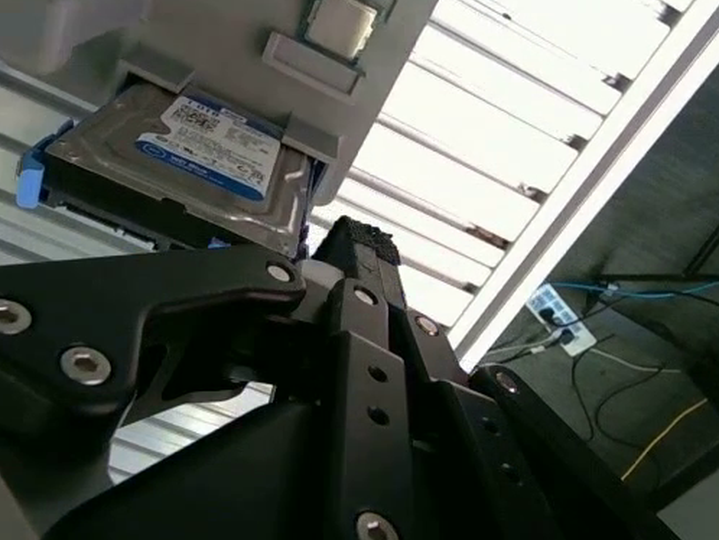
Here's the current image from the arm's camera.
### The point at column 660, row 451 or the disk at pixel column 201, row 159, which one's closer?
disk at pixel column 201, row 159

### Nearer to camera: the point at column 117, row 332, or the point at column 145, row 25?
point at column 117, row 332

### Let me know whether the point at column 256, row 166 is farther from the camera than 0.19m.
yes

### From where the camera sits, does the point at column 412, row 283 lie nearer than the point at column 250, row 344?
no

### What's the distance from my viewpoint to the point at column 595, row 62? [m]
0.344

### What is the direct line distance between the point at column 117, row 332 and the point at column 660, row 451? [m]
1.911

